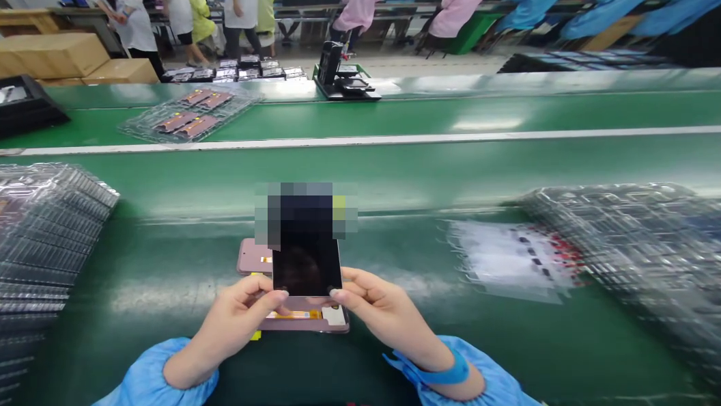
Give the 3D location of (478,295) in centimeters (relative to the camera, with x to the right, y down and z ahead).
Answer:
(16.2, 18.8, 44.0)

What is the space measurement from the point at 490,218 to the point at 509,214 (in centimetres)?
4.8

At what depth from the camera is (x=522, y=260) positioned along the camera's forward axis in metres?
0.519

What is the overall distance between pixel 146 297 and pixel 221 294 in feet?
0.599

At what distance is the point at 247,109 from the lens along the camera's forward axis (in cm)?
65.9

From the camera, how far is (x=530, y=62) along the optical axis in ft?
8.071

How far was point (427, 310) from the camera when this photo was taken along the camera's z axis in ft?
1.305

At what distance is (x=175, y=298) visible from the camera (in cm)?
25.4

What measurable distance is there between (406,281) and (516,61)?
9.597 feet

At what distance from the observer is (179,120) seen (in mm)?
515

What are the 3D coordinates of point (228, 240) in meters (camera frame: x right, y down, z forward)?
(-0.223, 0.091, 0.333)

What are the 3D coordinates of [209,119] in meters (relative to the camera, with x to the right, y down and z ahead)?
(-0.455, -0.359, 0.554)

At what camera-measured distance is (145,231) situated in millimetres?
283

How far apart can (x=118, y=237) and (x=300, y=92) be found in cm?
88.5

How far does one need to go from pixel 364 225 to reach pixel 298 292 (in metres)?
0.248

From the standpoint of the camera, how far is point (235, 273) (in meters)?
0.311

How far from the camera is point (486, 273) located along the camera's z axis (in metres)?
0.476
